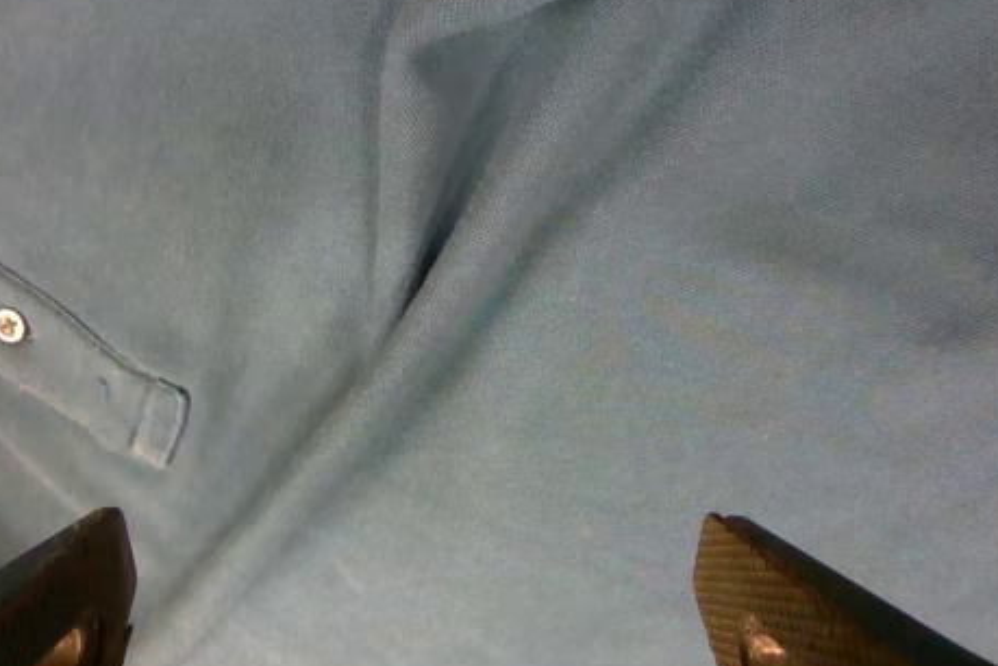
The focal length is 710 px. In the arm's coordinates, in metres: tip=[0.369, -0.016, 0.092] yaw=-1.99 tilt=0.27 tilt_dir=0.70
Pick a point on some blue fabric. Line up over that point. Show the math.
Blue fabric: pixel (575, 214)
Where the gripper would land: (526, 303)
Offset right in the image ≈ 0.011 m
Offset up in the image ≈ 0.025 m
Image right, in the arm's axes = (cos(yaw), sin(yaw)) = (cos(-1.99), sin(-1.99)) = (-0.407, -0.913)
Image up, in the arm's axes = (-sin(yaw), cos(yaw)) = (0.913, -0.407)
Move = offset right * image right + offset up * image up = 0.011 * (-0.407, -0.913) + 0.025 * (0.913, -0.407) = (0.018, -0.020) m
New position = tip + move = (0.369, -0.016) + (0.018, -0.020) = (0.387, -0.036) m
Length of the move = sqrt(0.018^2 + (-0.020)^2) = 0.027 m
Lined up to begin with (within 0.02 m)? 0.027 >= 0.02, so no
